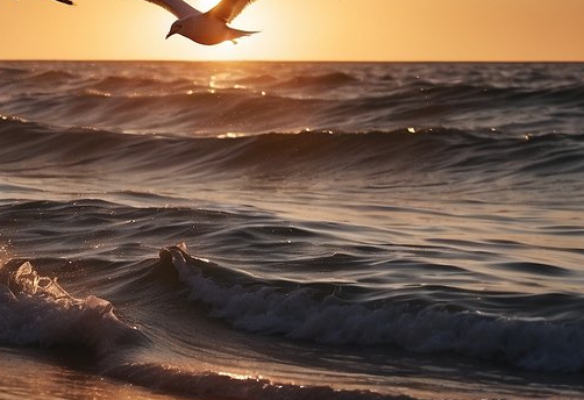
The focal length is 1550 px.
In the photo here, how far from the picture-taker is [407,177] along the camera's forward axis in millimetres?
23917

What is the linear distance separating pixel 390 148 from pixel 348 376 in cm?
1529

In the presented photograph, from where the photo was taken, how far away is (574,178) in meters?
22.3

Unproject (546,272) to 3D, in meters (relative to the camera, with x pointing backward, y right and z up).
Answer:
(-14.26, 2.28, -0.66)

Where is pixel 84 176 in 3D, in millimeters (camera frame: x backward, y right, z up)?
(-25407, -3424, 395)

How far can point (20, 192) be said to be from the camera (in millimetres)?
21442

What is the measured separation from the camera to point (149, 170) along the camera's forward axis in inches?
1025

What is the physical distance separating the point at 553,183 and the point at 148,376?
40.4ft

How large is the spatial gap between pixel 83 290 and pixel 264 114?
827 inches

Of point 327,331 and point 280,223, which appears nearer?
point 327,331

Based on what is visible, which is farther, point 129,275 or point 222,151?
point 222,151

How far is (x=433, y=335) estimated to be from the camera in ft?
39.7

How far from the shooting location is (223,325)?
12.9 metres

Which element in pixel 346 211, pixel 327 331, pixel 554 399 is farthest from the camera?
pixel 346 211

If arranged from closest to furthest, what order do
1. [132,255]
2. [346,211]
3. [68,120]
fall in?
[132,255] → [346,211] → [68,120]

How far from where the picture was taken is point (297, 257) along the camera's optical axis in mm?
14991

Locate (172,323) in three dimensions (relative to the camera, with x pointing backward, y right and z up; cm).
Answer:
(-1278, -98, -103)

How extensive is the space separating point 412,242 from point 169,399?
20.8ft

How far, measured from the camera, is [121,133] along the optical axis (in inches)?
1177

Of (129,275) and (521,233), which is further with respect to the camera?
(521,233)

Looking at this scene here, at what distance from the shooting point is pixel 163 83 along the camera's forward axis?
1758 inches

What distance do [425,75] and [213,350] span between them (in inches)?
2342

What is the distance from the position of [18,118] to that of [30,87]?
12.1 m
